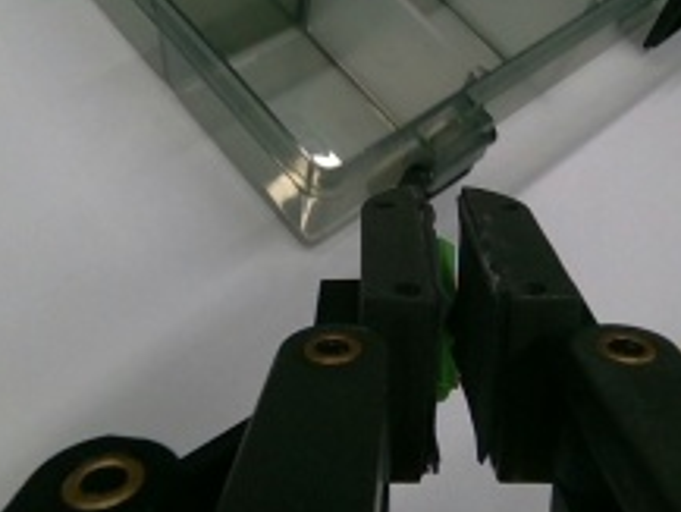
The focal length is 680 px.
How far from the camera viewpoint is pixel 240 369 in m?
0.166

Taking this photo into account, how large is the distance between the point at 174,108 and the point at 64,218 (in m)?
0.043

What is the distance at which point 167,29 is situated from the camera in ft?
0.528

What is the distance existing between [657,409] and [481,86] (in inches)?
4.47

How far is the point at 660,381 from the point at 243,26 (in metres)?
0.161

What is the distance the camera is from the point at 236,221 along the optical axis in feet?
0.598

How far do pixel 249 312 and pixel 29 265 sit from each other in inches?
2.11

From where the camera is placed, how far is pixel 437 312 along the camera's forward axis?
8.1 centimetres

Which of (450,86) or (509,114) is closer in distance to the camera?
(450,86)

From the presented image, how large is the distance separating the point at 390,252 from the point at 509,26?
0.146 metres

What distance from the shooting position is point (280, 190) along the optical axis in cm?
17.2

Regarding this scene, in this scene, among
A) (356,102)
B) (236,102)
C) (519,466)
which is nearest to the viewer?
(519,466)

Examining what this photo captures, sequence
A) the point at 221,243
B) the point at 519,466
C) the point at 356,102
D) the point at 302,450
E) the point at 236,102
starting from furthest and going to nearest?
the point at 356,102
the point at 221,243
the point at 236,102
the point at 519,466
the point at 302,450

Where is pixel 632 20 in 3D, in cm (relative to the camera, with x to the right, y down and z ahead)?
(9.4, -7.6, 21.0)

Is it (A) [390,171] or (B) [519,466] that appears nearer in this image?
(B) [519,466]

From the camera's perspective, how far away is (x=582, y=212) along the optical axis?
0.197m

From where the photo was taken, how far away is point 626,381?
0.067 m

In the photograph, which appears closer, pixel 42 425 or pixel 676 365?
pixel 676 365

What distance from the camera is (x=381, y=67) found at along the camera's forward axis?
189mm

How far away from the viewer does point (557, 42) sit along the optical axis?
6.77 inches

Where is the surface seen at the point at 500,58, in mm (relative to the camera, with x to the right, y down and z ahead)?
(52, -65, 218)

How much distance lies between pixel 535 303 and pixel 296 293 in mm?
103

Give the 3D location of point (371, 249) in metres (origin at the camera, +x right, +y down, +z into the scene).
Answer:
(0.004, -0.001, 0.089)
